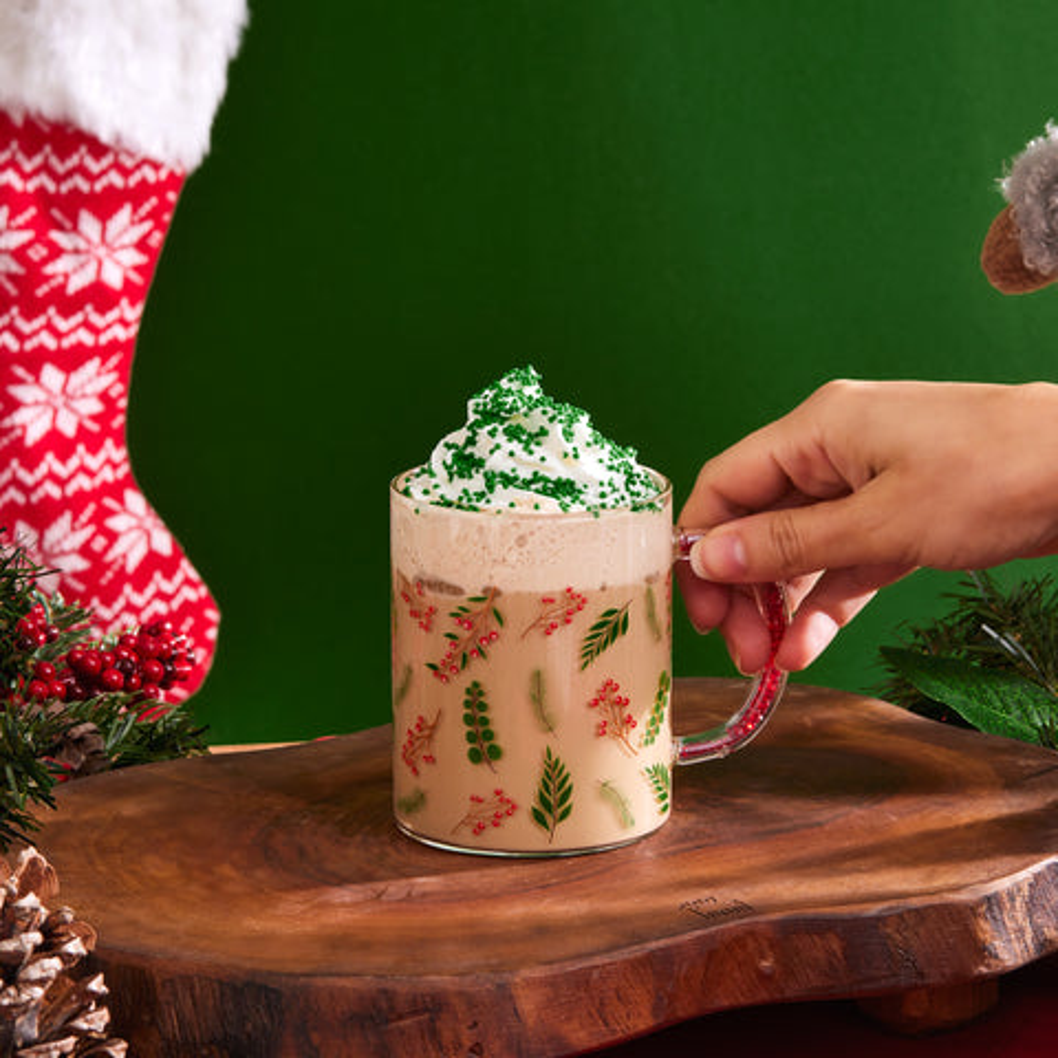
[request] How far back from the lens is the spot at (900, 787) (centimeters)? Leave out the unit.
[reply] 73.6
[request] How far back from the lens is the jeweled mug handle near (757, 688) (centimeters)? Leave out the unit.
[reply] 74.0
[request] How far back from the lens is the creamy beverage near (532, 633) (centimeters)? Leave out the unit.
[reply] 67.5
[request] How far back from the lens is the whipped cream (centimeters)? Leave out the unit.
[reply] 68.1
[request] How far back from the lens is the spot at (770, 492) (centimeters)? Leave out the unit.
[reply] 76.9
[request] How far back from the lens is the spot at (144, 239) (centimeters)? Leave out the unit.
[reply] 97.7
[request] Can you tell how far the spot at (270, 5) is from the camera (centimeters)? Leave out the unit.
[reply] 101.1
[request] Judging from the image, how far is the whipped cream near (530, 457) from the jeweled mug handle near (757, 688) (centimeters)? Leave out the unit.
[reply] 11.8
